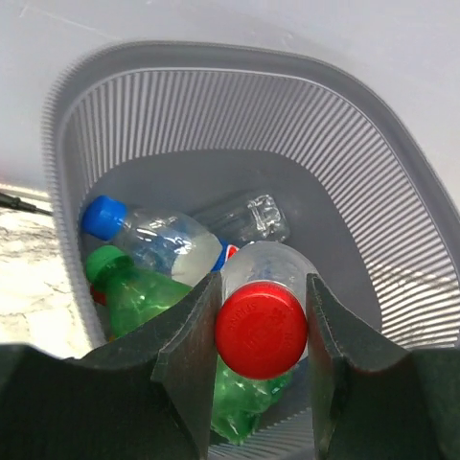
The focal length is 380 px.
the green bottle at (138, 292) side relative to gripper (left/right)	left
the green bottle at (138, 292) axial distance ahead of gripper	0.051 meters
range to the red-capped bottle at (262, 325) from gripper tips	0.037 meters
